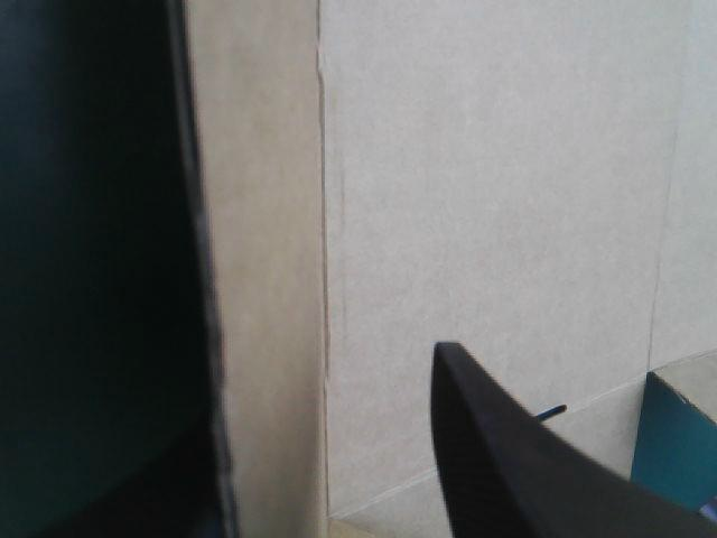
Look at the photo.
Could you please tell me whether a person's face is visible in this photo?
No, there is no face visible in the photo.
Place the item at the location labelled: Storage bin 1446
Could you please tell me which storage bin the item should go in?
Storage bin 1446
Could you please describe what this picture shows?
It is a close-up of a pale, flat panel beside a beige edge and a very dark area on the left, with a dark, tapering shape in the foreground and a teal item at the lower right.
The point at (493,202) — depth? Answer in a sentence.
From the lens, the point at (493,202) is about 20.9 cm away.
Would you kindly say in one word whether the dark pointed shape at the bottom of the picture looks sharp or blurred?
Blurred
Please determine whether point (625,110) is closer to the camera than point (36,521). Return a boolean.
false
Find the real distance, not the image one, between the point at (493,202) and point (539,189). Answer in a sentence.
A string stretched from the point at (493,202) to point (539,189) would measure 2.5 cm.
